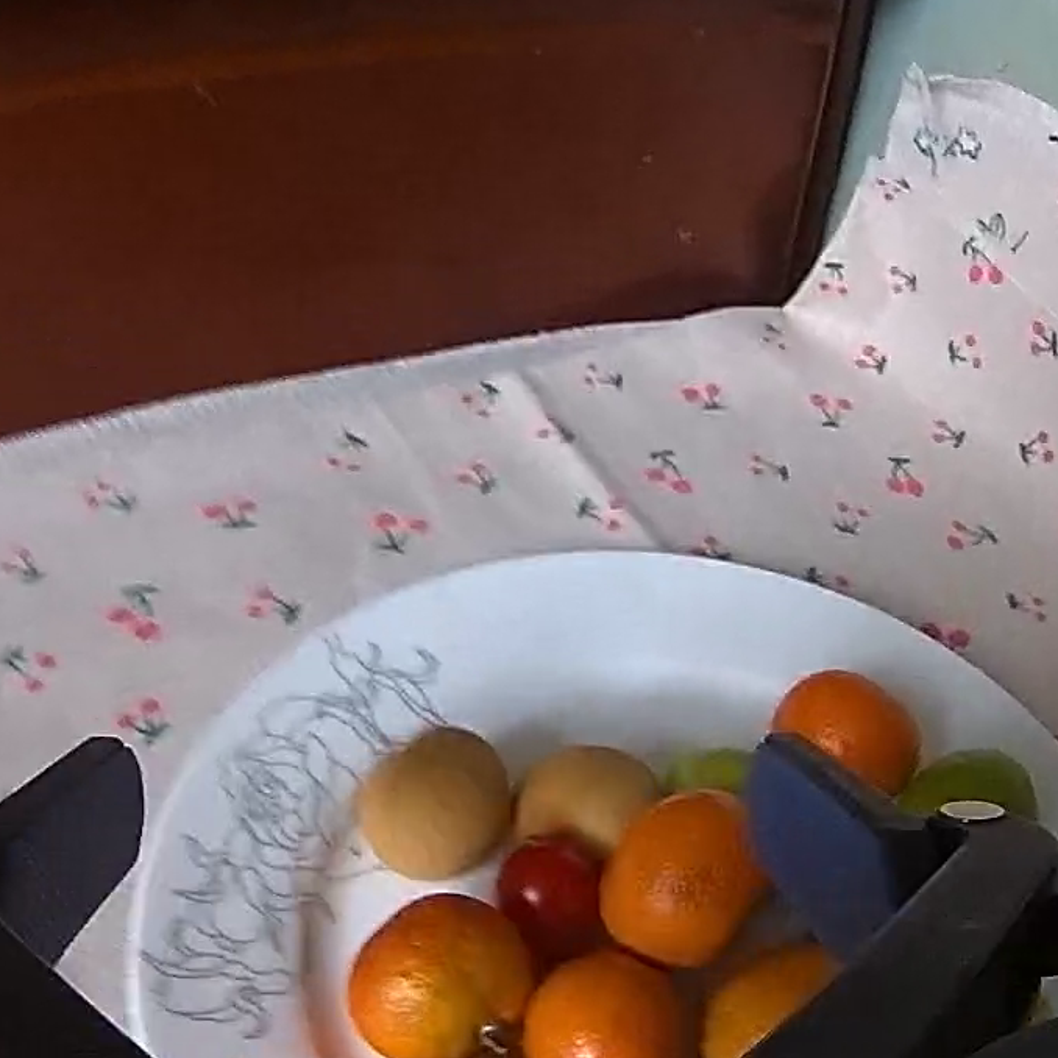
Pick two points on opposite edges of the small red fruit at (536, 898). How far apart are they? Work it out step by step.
Real size ≈ 1.8 cm
Opposite edges: (495, 898), (600, 898)
Size in pixels = 600 - 495 = 105 px
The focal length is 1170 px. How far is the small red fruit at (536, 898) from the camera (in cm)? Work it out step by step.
Depth = focal length × real size / size in pixels = 1170 × 1.8 / 105 = 20.1 cm
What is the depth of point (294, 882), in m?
0.211
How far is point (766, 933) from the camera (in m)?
0.195
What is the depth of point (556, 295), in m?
0.371
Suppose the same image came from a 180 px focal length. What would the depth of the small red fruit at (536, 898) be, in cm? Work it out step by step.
Depth = focal length × real size / size in pixels = 180 × 1.8 / 105 = 3.1 cm
